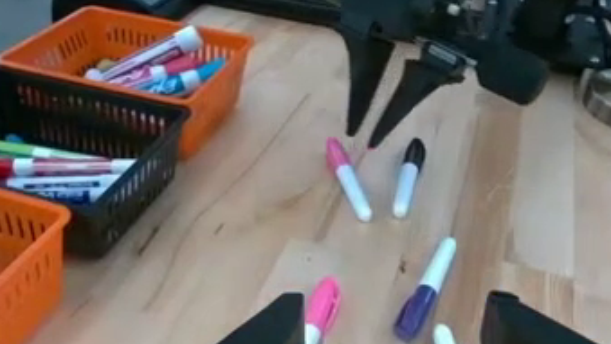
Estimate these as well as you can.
Find the distance between the spot at pixel (22,166) and the camera.
roughly 0.375 metres
distance from camera to the spot at pixel (71,83)?
roughly 0.408 metres
Distance of the spot at pixel (215,148) from the lens?
roughly 0.444 metres
From the viewpoint of this shot, is the spot at pixel (373,339) under 0.7 metres away?
yep
Does the spot at pixel (528,29) lie farther from the camera than the spot at pixel (437,11)?
yep
